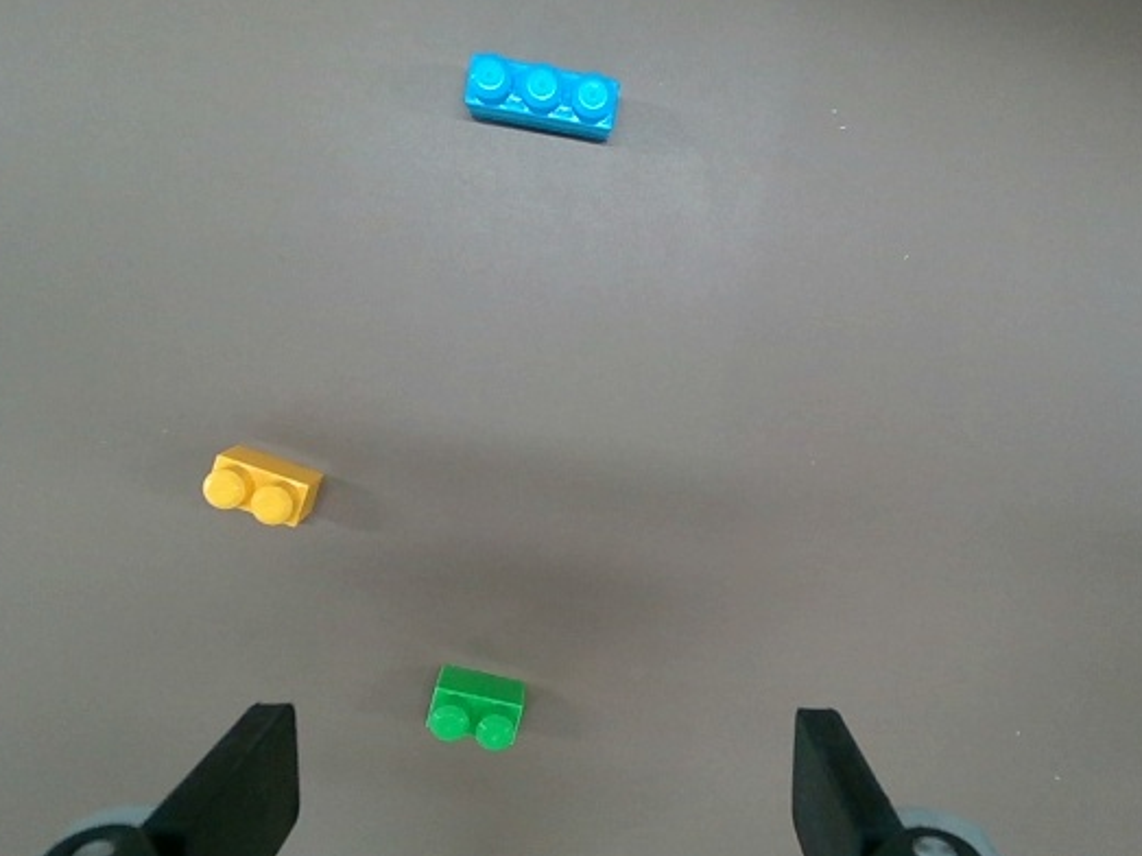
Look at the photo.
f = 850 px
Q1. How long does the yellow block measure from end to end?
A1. Around 67 millimetres long.

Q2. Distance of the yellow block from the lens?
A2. The depth is 545 millimetres.

